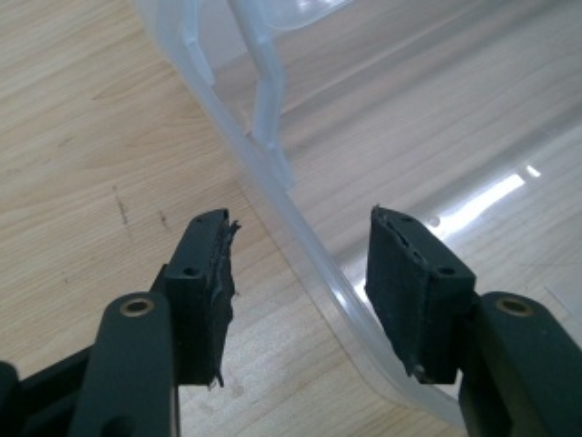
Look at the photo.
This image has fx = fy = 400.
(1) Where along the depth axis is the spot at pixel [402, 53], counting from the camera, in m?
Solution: 0.263
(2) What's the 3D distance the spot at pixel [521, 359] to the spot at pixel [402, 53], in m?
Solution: 0.244
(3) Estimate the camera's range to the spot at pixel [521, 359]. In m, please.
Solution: 0.058
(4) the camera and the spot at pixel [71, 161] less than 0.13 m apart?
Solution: No.
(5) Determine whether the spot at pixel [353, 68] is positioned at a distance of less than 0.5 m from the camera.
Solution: Yes.
